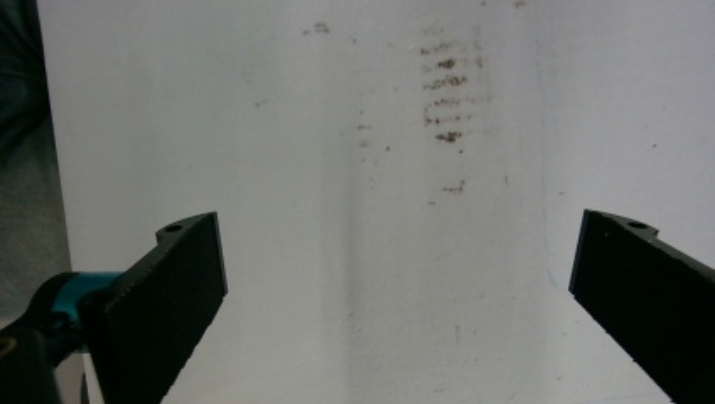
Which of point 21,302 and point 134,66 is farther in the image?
point 21,302

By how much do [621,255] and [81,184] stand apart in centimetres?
26.4

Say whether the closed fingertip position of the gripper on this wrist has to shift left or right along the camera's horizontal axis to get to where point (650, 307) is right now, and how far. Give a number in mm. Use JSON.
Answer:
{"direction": "right", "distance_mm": 50}

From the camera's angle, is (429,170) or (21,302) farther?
(21,302)

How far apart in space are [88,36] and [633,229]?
0.28m

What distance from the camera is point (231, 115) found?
0.22m

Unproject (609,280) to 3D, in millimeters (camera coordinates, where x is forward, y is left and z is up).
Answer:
(84, -59, -18)

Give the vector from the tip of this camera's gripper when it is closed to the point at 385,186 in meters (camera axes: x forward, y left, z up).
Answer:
(0.119, -0.009, 0.019)

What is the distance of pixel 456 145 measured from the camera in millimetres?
233

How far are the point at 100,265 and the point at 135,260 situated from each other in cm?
2.2

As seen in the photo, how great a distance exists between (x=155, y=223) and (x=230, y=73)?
0.10 meters

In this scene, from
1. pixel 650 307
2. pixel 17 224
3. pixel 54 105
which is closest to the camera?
pixel 650 307

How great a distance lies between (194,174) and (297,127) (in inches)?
2.72

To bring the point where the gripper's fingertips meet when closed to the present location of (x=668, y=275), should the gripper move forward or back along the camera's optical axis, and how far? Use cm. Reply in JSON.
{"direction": "back", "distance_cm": 4.3}

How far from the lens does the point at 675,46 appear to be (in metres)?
0.24

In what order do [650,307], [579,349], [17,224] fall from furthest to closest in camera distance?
[17,224], [579,349], [650,307]

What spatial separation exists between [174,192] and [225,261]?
0.05 m

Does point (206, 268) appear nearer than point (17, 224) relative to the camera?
Yes

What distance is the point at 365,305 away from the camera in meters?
0.24

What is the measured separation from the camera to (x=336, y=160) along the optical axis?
0.749 ft

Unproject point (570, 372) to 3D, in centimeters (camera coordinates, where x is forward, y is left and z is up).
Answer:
(25.2, -14.9, -11.8)

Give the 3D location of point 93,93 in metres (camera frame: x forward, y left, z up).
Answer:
(0.215, 0.156, 0.065)

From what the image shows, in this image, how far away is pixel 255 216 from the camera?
0.746ft

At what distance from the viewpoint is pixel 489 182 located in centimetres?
23.7

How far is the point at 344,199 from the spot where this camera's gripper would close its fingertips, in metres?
0.12

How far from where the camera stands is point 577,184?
242 millimetres

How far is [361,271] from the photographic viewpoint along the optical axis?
9.25 inches
